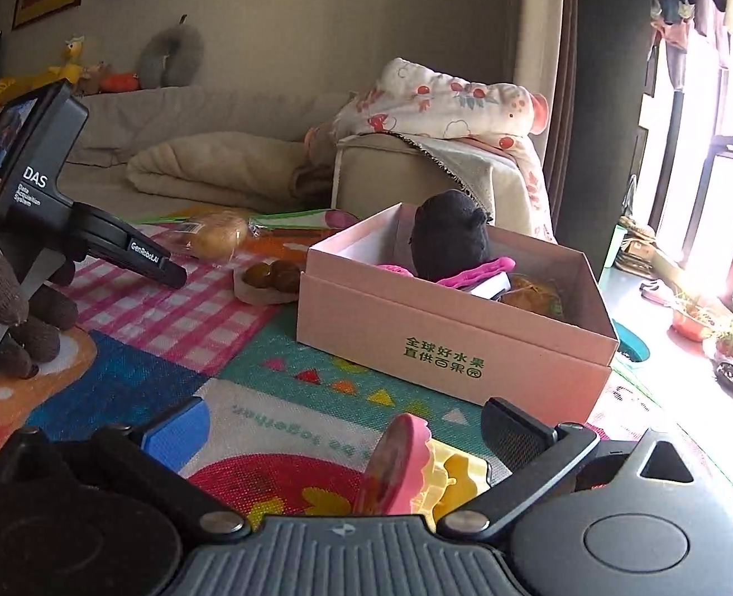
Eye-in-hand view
Compute the norm of the vector from the pink cardboard box seen at (x=455, y=349) to point (x=227, y=57). Answer in millimeters. A rough figure will do. 1477 mm
Can you tell how far the black plush toy seen at (x=449, y=237) is from the camera (millimeters)? A rough figure will do. 343 mm
Camera distance of the colourful play mat seen at (x=159, y=366) (millimeters)? A rough figure will do. 231 mm
Quick one: how much further out is point (x=427, y=60) than the pink cardboard box seen at (x=455, y=349) (millimeters)? A rough figure will do. 930 mm
Point (x=627, y=171) and point (x=600, y=373): which one is nearer to the camera? point (x=600, y=373)
which is nearer, point (x=364, y=412) or point (x=345, y=360) point (x=364, y=412)
